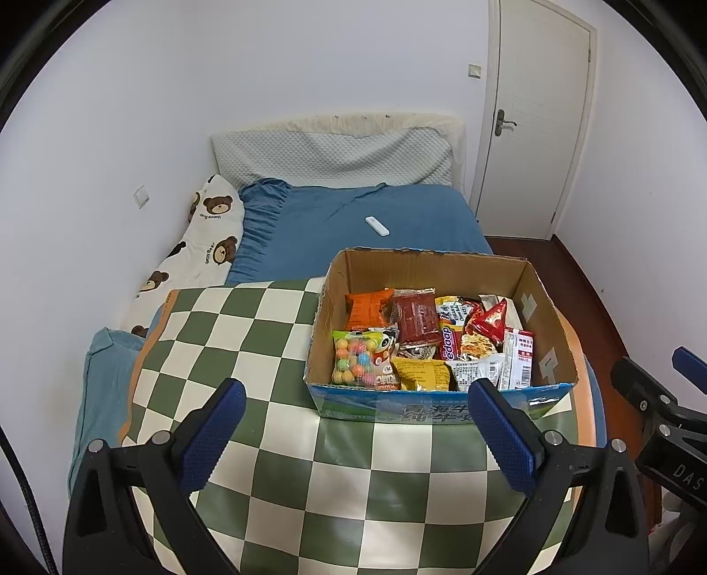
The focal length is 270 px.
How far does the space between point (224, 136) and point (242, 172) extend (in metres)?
0.271

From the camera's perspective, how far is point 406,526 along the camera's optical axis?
24.6 cm

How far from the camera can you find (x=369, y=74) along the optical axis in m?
1.094

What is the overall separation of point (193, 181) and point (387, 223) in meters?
1.083

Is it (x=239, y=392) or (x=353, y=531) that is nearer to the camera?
(x=239, y=392)

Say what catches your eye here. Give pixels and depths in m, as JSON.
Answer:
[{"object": "grey headboard cushion", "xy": [332, 155], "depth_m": 1.398}, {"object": "red triangular packet", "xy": [491, 320], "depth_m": 0.369}, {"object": "open cardboard box", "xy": [548, 304], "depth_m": 0.331}, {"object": "white remote", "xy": [377, 225], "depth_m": 1.244}, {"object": "candy-ball bag", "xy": [355, 361], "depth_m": 0.358}, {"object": "blue bed sheet", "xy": [353, 220], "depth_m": 1.276}]

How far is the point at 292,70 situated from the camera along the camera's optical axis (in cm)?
105.9

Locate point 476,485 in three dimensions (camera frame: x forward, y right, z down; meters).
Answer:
(0.262, 0.159, 0.240)

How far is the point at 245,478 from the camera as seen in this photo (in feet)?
0.947

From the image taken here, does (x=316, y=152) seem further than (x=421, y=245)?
Yes

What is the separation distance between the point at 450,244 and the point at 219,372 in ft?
3.426

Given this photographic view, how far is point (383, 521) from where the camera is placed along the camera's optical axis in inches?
10.00

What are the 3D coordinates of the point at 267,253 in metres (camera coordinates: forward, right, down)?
(1.145, -0.375, -0.199)

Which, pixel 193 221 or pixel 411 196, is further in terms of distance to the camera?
pixel 411 196

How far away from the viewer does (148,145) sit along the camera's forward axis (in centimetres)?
80.4

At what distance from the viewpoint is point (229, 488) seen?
27.8cm

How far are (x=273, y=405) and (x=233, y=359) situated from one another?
11.1cm

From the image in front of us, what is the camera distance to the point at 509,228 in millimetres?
1861
